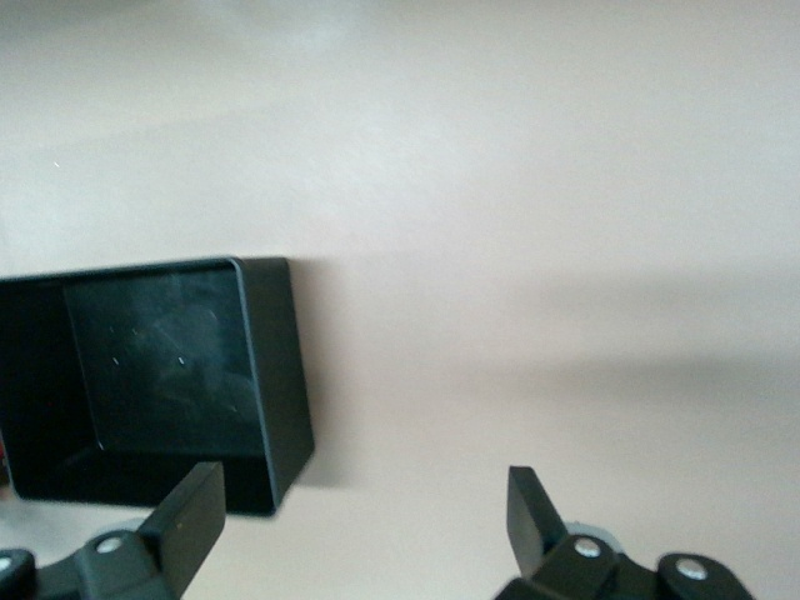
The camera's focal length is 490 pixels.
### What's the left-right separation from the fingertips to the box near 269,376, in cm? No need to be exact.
10 left

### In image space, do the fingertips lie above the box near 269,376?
no

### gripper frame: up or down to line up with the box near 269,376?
down

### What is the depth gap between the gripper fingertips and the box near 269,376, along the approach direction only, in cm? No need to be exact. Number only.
26

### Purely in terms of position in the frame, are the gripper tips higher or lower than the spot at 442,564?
higher

